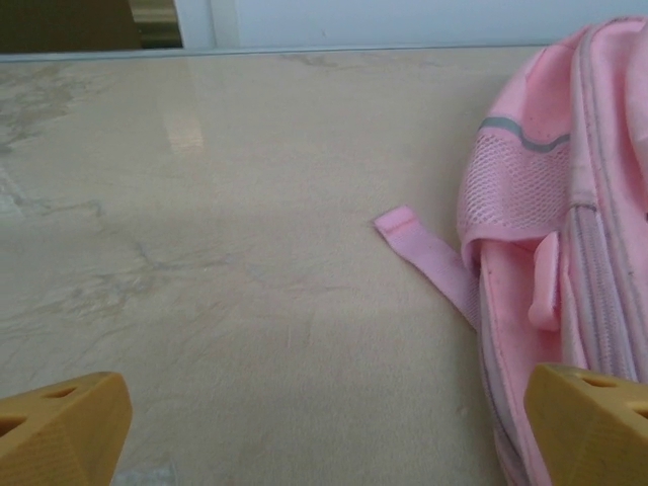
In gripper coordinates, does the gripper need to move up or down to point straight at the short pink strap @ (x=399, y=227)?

It's down.

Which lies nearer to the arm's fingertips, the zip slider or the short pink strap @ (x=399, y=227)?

Nearer: the zip slider

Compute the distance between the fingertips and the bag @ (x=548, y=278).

Looks like 11.3 centimetres.

